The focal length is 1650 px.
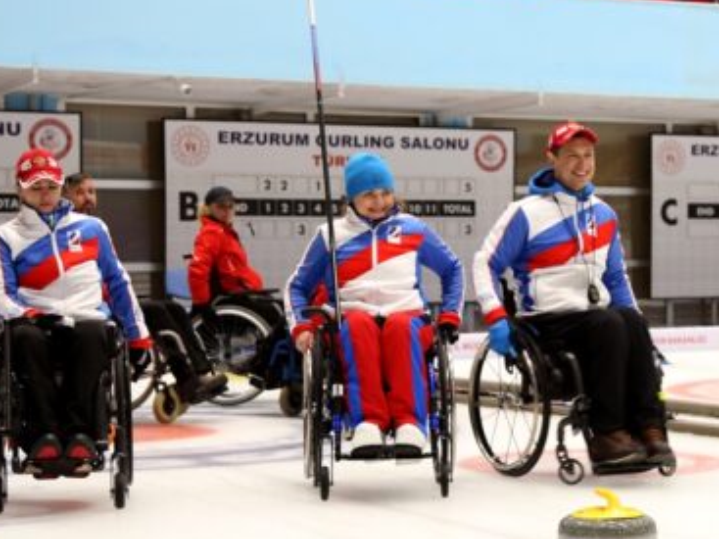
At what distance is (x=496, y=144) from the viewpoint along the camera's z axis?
14.4 meters

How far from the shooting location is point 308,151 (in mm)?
13708

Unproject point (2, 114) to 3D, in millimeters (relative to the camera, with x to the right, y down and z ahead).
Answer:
(-2661, -1159, 12626)

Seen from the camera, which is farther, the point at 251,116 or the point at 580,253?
the point at 251,116

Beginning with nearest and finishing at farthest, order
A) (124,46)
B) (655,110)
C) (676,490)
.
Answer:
(676,490) → (124,46) → (655,110)

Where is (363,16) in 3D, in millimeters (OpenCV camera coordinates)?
(31, -1918, 12589)

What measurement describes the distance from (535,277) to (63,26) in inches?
268

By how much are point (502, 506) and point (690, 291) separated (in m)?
10.6

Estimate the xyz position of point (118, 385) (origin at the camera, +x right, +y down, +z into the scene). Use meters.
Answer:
(-0.72, 0.35, 5.06)

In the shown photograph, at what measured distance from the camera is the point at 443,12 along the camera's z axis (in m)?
13.0

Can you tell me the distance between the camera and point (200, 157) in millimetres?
13358

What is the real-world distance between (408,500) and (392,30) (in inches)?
315

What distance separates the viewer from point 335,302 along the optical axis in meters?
5.29

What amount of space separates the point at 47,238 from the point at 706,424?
10.1ft

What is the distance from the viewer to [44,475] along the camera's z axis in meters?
4.96

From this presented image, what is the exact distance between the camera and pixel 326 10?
40.9 feet

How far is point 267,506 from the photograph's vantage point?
5039 millimetres

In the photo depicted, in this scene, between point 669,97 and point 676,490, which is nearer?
point 676,490

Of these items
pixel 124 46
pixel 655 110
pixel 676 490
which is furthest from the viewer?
pixel 655 110

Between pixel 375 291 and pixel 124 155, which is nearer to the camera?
pixel 375 291

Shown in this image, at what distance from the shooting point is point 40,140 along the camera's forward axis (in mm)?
12740

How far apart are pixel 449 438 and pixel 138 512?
3.15 feet

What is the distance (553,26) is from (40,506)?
8883 millimetres
